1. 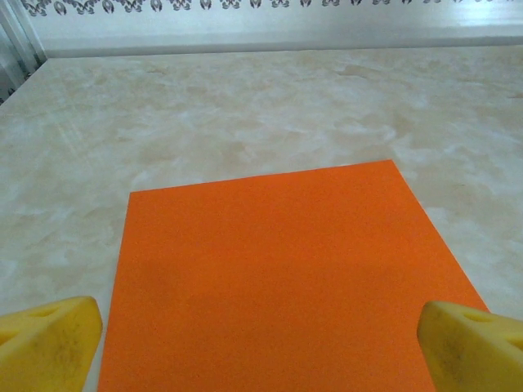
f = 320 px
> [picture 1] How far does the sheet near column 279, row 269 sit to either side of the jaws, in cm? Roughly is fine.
Right by 1 cm.
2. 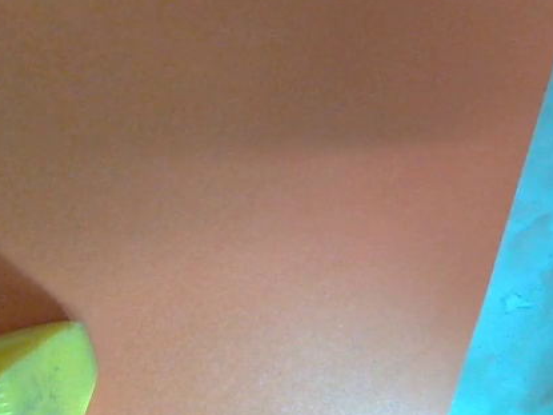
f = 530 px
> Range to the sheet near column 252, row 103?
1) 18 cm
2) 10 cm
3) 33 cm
2) 10 cm
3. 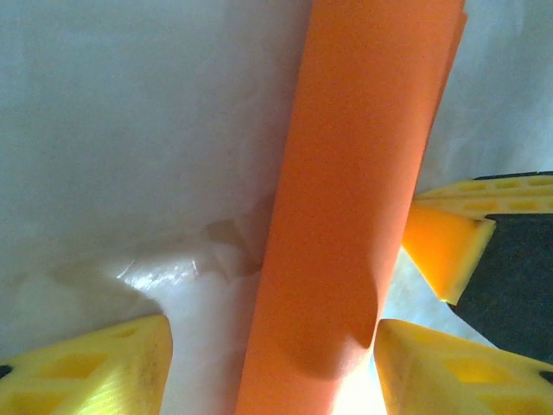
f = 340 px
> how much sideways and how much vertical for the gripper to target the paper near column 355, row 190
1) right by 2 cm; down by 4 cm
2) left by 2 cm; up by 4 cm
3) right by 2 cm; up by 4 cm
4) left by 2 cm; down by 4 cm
3) right by 2 cm; up by 4 cm
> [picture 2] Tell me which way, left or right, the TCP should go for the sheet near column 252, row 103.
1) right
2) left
2) left
